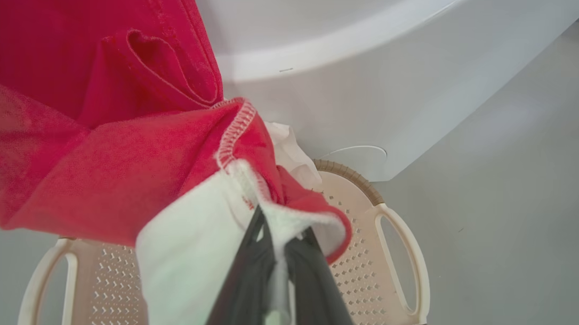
[request] Which of these is closer to the viewer: the spot at (230,85) or the spot at (139,2)?
[reply] the spot at (139,2)
[request] Which of these is closer to the viewer: the spot at (124,7) or the spot at (346,161)?
[reply] the spot at (124,7)
[request] Which of these is closer to the viewer: the spot at (224,65) or the spot at (145,23)?
[reply] the spot at (145,23)
[request] At what distance from the camera does the spot at (20,290) appear?
[reply] 28.6 centimetres
